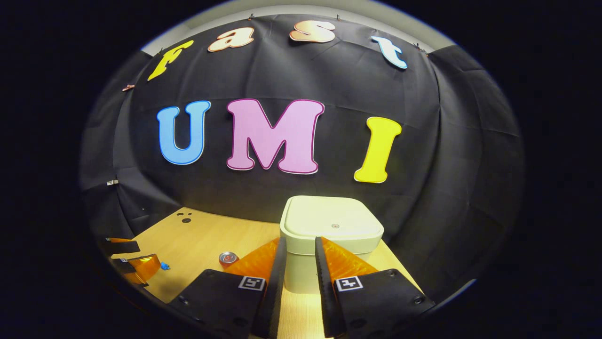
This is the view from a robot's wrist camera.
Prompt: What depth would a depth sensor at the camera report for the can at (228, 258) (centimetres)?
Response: It's 32.5 cm away.

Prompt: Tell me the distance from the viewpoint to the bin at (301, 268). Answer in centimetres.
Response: Maybe 24.8 cm.

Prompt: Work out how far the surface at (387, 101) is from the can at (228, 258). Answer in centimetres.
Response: About 79.9 cm.

